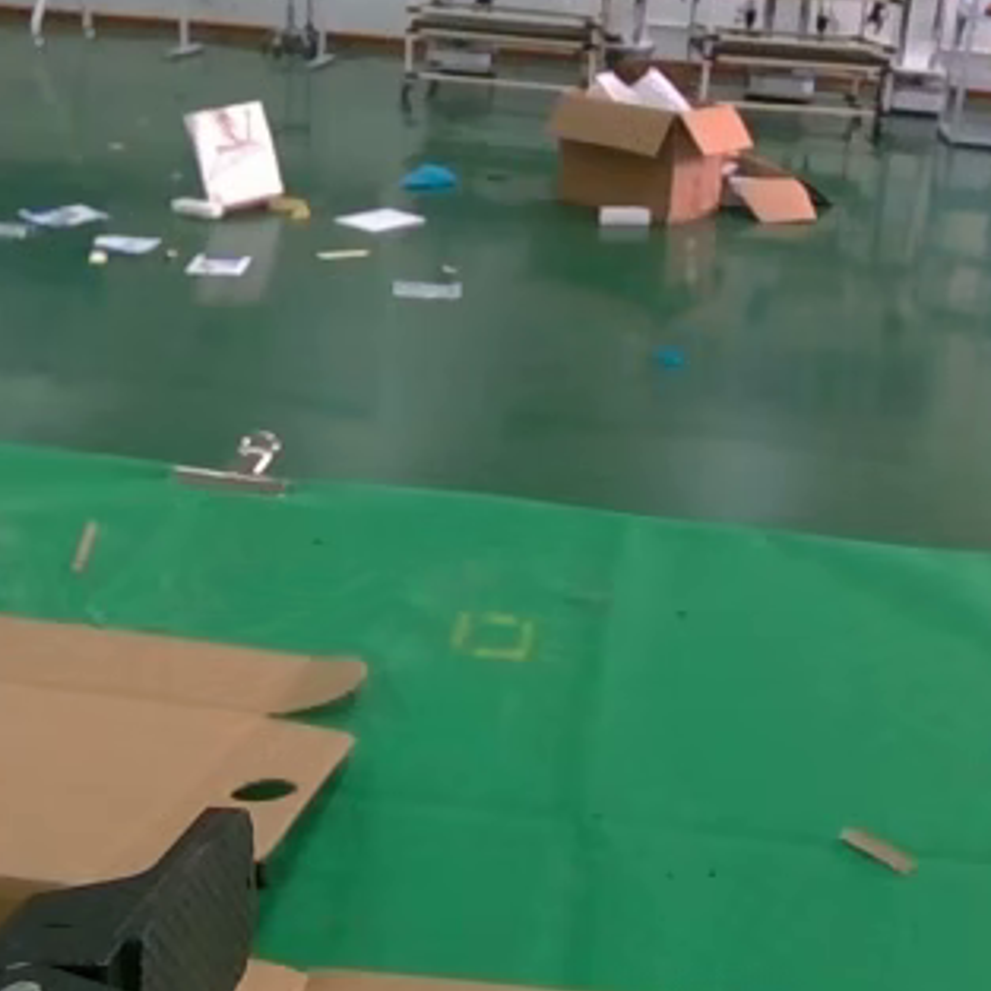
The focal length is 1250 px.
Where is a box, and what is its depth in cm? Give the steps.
Location: (625, 150)
Edge pixels: (562, 150), (723, 167)
Span in the image = √((723 − 562)² + (167 − 150)²) = 162 px
Actual span ≈ 57.7 cm
Distance = focal length × actual span ÷ span in the image = 1250 × 57.7 ÷ 162 = 445.2 cm
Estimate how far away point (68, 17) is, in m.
6.618
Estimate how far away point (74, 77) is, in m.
5.681
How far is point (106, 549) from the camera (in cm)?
69.4
